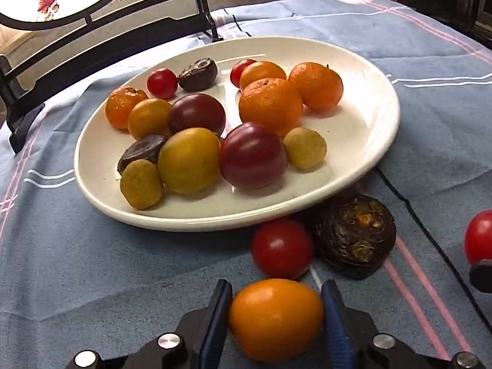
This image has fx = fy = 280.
If the image were cropped to keep only x < width / 2, would the part of the plate at (360, 130) be cut out?
(a) yes (b) no
a
Would nudging the dark wrinkled fruit at (354, 232) rightward in the camera's view give it more room from the red tomato at (280, 244)?
(a) yes (b) no
a
In the horizontal range covered by the dark wrinkled fruit at (354, 232) and the red tomato at (280, 244), is the dark wrinkled fruit at (354, 232) at the right or left end?
(a) right (b) left
a
